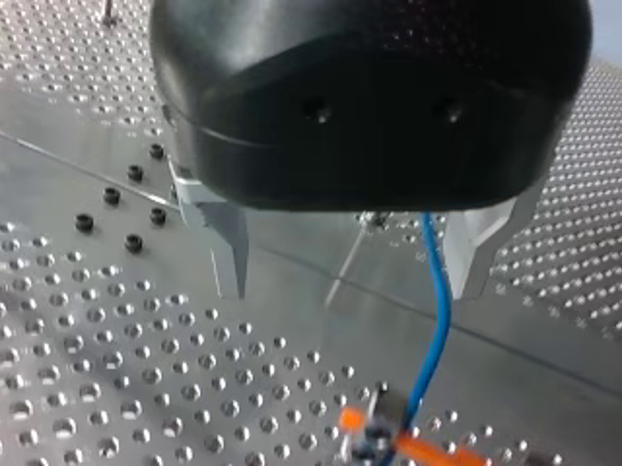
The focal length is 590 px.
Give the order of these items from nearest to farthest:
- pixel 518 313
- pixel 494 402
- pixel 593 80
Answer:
pixel 494 402 → pixel 518 313 → pixel 593 80

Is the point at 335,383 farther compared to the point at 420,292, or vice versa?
the point at 420,292

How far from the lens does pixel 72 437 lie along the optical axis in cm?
24.5

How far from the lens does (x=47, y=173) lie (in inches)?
14.21

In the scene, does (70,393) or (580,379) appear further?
(580,379)

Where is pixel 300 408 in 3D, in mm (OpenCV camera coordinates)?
(-5, 87, 291)

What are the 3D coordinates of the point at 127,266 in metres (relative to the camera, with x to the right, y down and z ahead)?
(-0.102, 0.019, 0.325)

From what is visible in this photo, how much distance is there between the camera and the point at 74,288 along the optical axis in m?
0.304

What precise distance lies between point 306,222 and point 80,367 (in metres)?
0.181

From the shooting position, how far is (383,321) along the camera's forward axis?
355 millimetres

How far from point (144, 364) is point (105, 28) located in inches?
13.97

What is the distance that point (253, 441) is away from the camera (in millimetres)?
269

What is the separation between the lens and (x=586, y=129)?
0.691 m

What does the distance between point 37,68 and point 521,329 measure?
39.3 centimetres

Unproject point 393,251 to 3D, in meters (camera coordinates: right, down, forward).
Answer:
(0.057, 0.013, 0.409)

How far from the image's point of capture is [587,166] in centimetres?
61.7

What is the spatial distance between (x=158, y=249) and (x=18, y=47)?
235 millimetres

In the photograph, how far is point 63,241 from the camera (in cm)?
32.5

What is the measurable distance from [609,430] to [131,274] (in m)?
0.288

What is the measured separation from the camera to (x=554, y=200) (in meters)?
0.537

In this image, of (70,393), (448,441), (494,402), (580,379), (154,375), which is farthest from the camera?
(580,379)

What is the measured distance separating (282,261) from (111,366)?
0.127 m

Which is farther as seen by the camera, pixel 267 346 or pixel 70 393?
pixel 267 346
